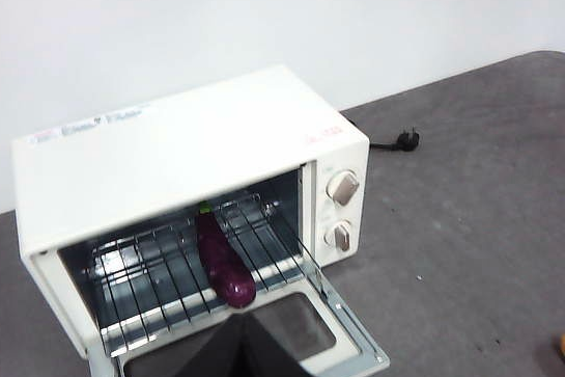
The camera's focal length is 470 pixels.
Operator: The oven is on the left or the right of the end effector?
Robot: Left
Operator: how far sideways is the eggplant from the tool tip
(Unit: centimetres)
Robot: Left by 1.8 centimeters
Operator: If we only count the gripper's forward direction, how far is the oven from the fingertips, in centimetres?
Robot: 39.7 centimeters
Operator: Tool tip moves 26 centimeters along its heading. Still short of the eggplant afterwards? (Y/N)
Robot: Y
